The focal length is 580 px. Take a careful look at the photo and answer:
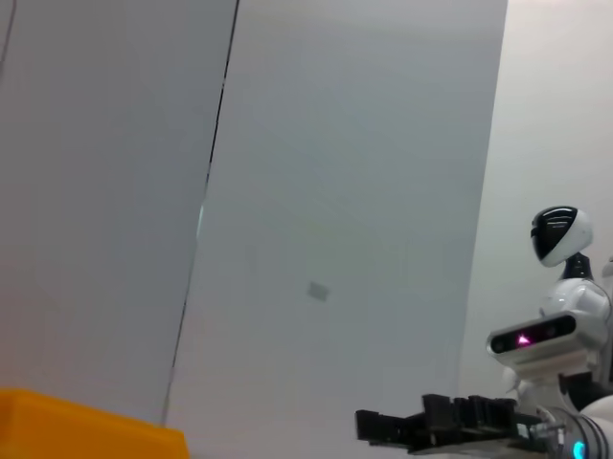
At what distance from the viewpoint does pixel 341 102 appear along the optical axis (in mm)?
845

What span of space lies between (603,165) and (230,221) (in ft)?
6.297

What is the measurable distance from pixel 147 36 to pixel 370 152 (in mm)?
332

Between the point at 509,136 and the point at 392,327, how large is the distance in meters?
1.795

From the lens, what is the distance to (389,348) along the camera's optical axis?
0.794 m

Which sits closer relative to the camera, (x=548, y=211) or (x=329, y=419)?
(x=329, y=419)

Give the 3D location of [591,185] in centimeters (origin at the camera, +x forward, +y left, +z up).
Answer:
(227.9, -112.6, 17.8)

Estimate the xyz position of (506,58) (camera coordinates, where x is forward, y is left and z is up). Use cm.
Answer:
(240.8, -84.2, 71.1)

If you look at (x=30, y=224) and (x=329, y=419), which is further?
(x=329, y=419)

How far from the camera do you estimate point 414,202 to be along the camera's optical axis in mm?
808

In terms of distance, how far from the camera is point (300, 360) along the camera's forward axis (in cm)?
82.0

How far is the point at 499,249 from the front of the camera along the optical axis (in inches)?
93.27

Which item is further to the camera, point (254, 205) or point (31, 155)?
point (254, 205)

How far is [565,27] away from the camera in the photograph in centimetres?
236.6

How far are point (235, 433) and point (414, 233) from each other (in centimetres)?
37.7

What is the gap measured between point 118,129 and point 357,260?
359mm

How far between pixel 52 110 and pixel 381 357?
0.507 m

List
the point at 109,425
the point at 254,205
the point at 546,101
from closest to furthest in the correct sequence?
the point at 109,425, the point at 254,205, the point at 546,101

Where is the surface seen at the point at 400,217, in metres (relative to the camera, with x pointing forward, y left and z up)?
(0.810, -0.140, 0.020)

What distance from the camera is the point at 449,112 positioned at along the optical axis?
810 mm

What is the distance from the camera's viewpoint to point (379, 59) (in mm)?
838

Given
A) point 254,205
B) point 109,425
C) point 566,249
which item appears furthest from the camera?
point 566,249

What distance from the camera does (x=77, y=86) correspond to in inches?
24.02
